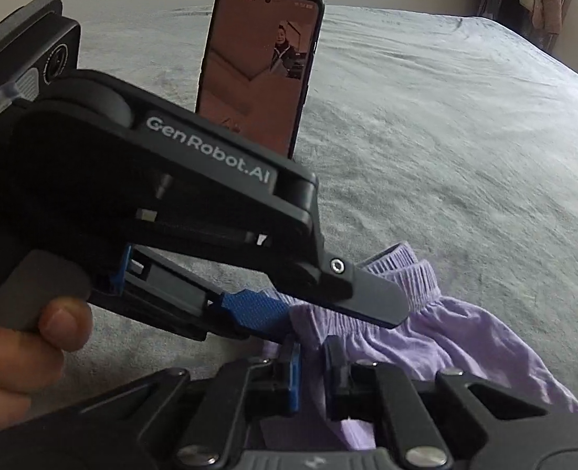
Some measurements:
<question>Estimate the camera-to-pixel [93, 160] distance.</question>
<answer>Its depth is about 8.8 cm.</answer>
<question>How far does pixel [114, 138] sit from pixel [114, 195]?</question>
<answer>Looks like 1.9 cm.</answer>
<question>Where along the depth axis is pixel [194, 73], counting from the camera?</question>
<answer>48.0 cm from the camera.</answer>
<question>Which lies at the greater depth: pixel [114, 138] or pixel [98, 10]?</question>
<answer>My answer is pixel [98, 10].</answer>
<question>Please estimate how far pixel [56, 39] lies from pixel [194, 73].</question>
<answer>Around 39.9 cm.</answer>
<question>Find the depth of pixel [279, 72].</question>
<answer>I'd say 24.1 cm.</answer>
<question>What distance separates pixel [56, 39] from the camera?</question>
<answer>Estimated at 11.0 cm.</answer>
